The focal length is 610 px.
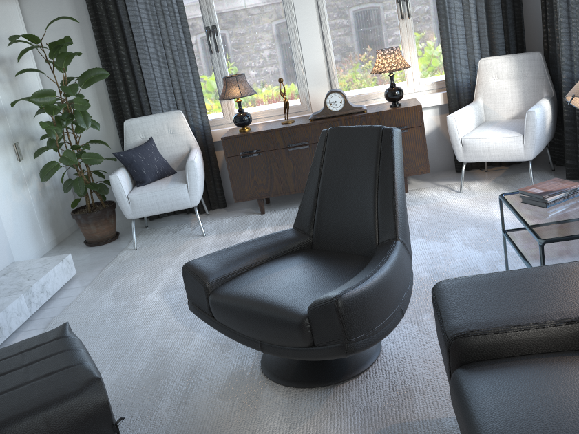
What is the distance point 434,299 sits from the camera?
1.79 m

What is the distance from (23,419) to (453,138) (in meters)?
3.05

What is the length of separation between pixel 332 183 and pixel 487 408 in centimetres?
131

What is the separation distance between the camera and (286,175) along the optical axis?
4291mm

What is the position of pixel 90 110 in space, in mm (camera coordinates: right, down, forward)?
(-1549, -833, 4781)

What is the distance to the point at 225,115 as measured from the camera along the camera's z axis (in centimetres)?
469

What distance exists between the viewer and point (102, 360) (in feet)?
8.93

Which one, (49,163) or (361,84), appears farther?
(361,84)

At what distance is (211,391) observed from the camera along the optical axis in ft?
7.58

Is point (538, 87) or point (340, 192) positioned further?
point (538, 87)

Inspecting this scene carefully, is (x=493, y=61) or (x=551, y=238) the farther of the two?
(x=493, y=61)

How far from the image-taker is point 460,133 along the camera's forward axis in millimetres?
3922

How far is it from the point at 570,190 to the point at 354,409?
121 cm

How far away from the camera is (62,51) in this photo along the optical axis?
13.5ft

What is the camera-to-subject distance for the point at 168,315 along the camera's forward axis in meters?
3.05

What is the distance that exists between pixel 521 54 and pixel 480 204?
1.12m

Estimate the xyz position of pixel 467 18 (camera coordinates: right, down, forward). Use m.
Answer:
(1.24, -1.39, 4.17)

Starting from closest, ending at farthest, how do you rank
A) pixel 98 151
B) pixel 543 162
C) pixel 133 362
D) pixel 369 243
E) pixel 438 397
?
pixel 438 397 < pixel 369 243 < pixel 133 362 < pixel 543 162 < pixel 98 151

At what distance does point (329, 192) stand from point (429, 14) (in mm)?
2444

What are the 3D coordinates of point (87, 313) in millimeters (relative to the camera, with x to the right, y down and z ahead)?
(-1051, 503, 3236)

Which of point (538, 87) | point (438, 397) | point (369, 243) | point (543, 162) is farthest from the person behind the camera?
point (543, 162)

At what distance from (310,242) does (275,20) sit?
245 cm

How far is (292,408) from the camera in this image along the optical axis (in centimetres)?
212
